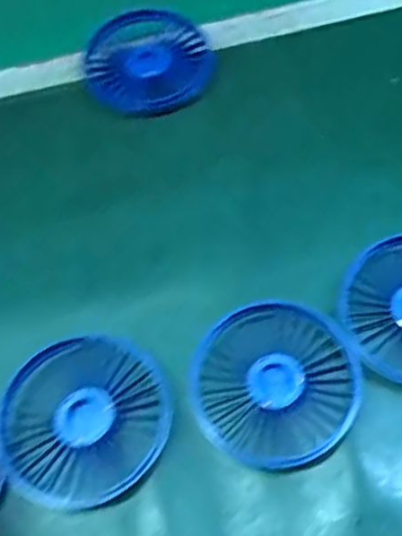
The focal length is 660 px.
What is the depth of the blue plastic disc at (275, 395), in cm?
35.6
